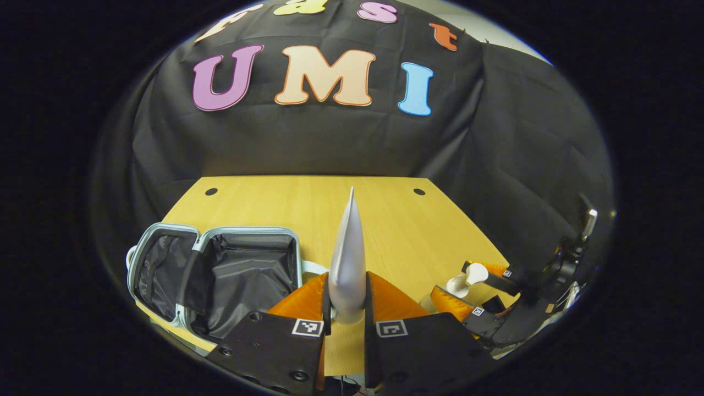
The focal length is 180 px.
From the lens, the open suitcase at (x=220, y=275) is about 10.4 inches away.
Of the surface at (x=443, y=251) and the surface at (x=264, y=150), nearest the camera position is the surface at (x=443, y=251).
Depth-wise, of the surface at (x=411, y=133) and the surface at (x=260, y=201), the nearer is the surface at (x=260, y=201).
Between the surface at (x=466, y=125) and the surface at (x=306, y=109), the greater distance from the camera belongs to the surface at (x=466, y=125).
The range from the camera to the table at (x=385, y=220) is 20.2 inches.
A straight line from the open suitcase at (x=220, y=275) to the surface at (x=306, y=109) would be 24.1 inches long.
